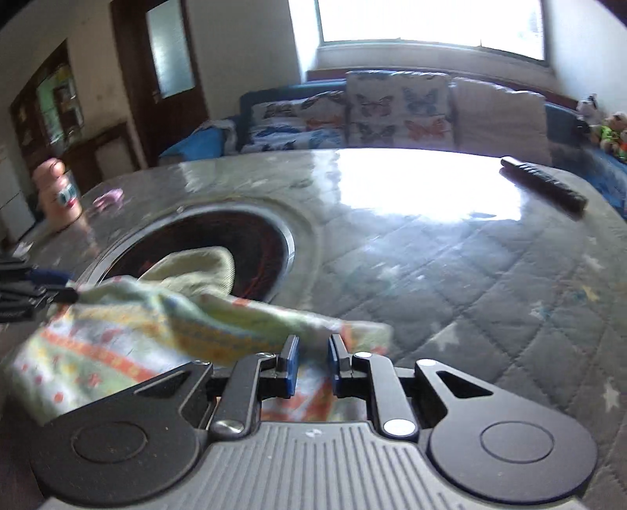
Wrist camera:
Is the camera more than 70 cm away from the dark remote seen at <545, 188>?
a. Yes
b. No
b
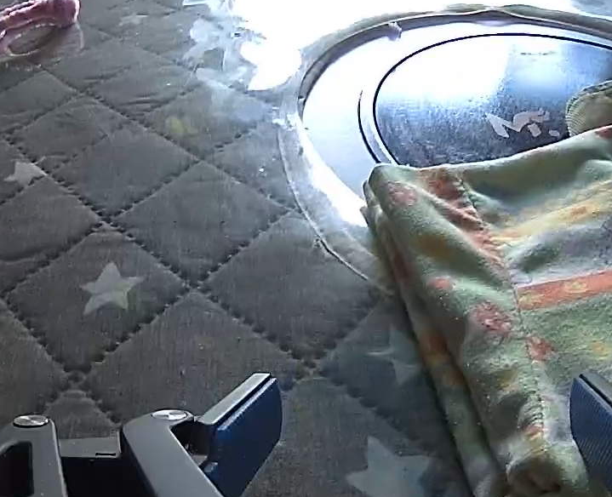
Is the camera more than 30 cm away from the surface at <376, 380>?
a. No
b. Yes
a
